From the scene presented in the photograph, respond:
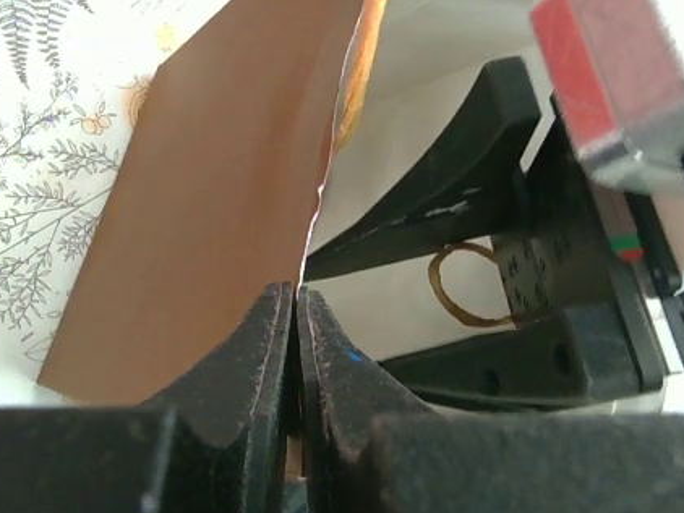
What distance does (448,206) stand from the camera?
21.0cm

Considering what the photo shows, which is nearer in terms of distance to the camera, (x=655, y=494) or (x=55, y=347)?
(x=655, y=494)

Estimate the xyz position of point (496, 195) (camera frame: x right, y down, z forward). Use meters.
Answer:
(0.050, -0.020, 0.208)

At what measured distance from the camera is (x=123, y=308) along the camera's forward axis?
10.47 inches

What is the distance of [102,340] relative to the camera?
0.275 meters

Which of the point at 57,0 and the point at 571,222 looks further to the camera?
the point at 57,0

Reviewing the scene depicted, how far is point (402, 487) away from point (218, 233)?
17.7 cm

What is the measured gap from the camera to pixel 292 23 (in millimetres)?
200

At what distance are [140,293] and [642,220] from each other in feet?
0.602

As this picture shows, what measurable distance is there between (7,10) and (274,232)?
0.278m

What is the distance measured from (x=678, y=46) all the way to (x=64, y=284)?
13.24 inches

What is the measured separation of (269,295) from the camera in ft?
0.437

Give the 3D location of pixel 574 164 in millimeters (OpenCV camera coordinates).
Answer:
(61, -24, 169)

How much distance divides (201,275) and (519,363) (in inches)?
3.92

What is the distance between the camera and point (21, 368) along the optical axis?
34.0 cm

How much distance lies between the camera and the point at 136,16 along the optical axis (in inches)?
15.65

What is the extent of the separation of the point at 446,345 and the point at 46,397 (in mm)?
252

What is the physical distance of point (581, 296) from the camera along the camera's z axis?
6.97 inches

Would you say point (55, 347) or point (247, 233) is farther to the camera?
point (55, 347)

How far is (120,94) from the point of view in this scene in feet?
1.272

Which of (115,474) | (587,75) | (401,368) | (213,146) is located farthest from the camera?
(213,146)

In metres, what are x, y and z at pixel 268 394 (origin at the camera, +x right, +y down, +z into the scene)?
(-0.010, 0.018, 0.084)

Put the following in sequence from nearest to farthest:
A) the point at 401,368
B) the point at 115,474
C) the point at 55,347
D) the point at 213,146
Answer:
the point at 115,474, the point at 401,368, the point at 213,146, the point at 55,347
